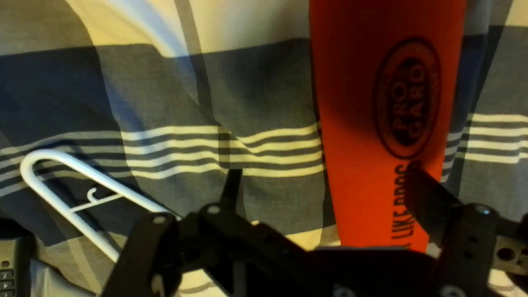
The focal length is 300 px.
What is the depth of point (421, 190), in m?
0.145
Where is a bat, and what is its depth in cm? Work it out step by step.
Position in the image: (363, 136)
Edge pixels: (321, 126), (449, 126)
Size in pixels = 449 - 321 = 128 px
Actual size ~ 7.6 cm
Distance = focal length * actual size / size in pixels = 300 * 7.6 / 128 = 17.8 cm
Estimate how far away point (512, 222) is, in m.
0.117
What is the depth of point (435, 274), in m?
0.075
